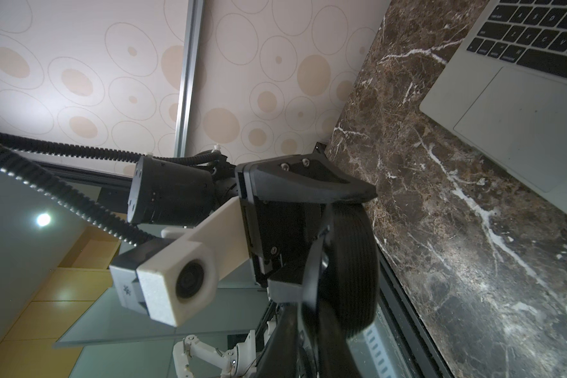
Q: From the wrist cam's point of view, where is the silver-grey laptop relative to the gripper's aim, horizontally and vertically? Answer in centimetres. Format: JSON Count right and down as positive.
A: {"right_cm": 24.6, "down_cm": -7.2}
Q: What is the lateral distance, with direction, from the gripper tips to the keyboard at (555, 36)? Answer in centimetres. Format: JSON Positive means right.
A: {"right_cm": 26.4}
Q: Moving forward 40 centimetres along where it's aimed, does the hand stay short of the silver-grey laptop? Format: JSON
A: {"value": false}
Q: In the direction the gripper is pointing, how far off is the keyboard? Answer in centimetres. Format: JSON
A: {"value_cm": 21.5}
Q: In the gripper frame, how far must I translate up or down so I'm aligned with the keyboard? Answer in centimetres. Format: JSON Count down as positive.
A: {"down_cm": -12.3}
